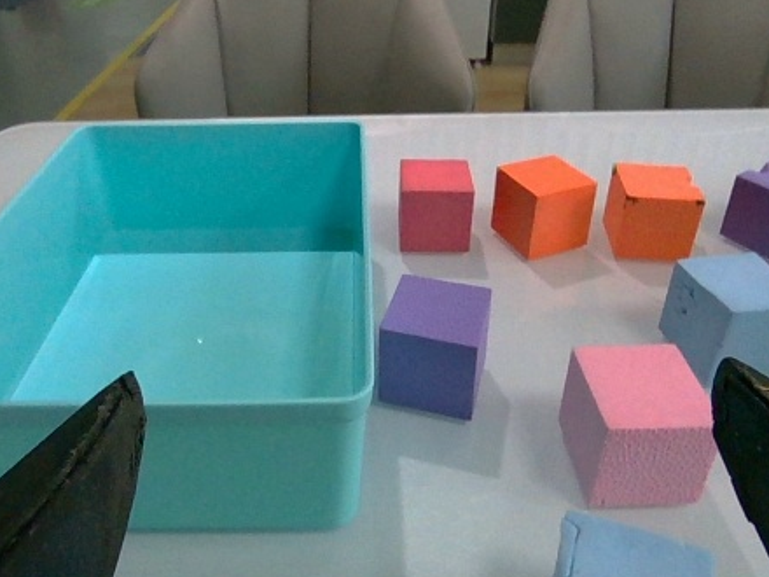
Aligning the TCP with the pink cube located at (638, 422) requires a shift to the right.
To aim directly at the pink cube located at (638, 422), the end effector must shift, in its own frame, down.
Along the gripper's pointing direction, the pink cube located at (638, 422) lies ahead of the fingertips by 16.7 centimetres.
